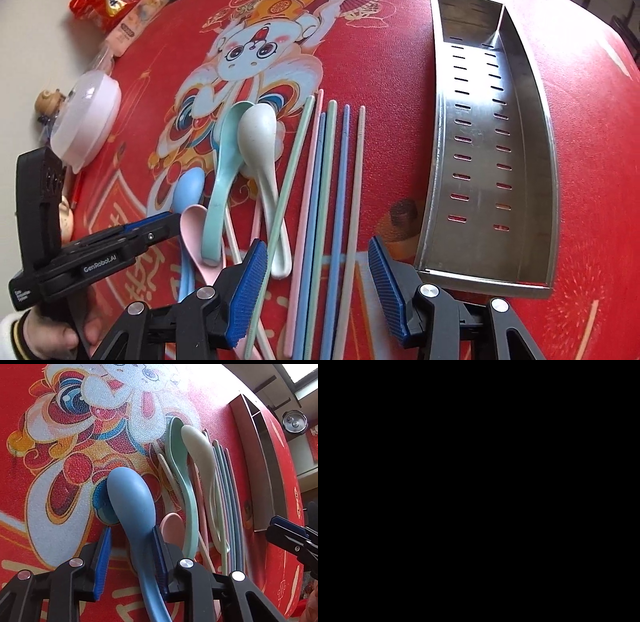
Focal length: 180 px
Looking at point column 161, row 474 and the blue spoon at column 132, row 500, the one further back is point column 161, row 474.
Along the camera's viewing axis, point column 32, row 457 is 0.11 m out.
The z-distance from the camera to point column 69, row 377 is 0.14 m.
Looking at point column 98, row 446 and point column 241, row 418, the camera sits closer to point column 98, row 446.
